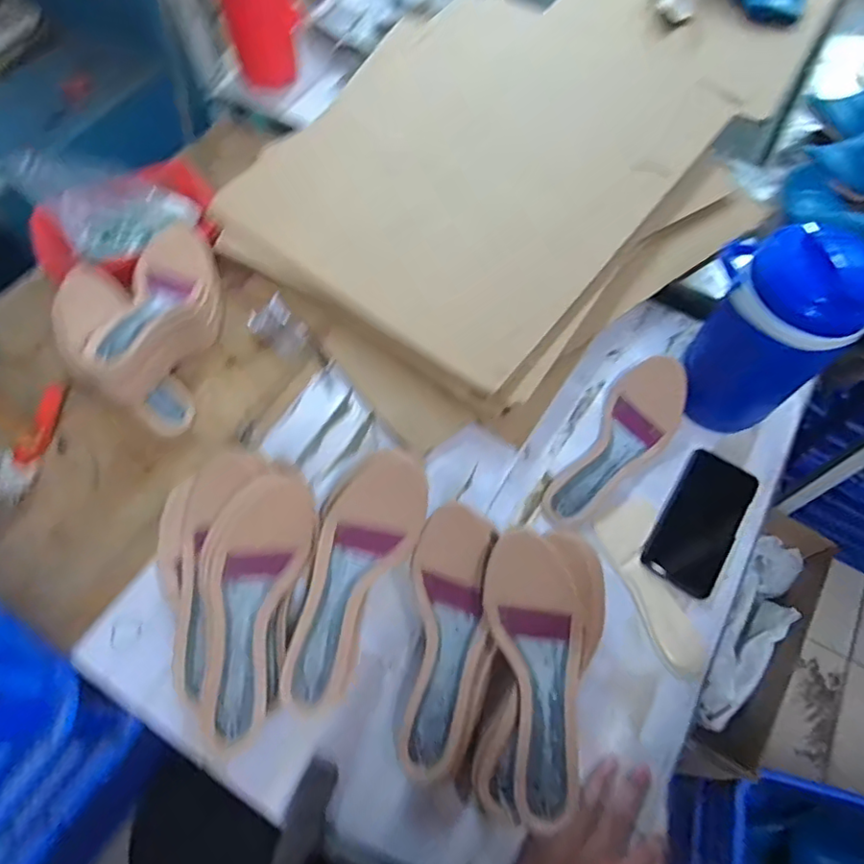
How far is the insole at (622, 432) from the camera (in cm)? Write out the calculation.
Edges: (673, 357), (565, 528)
Physical span ≈ 23.7 cm
Span in the image = √((673 - 565)² + (528 - 357)²) = 202 px
Focal length ≈ 580 px
Depth = focal length · physical span / span in the image = 580 · 23.7 / 202 = 68.0 cm
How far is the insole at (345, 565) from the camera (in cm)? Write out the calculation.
Edges: (405, 452), (284, 703)
Physical span ≈ 25.4 cm
Span in the image = √((405 - 284)² + (703 - 452)²) = 279 px
Depth = focal length · physical span / span in the image = 580 · 25.4 / 279 = 52.8 cm
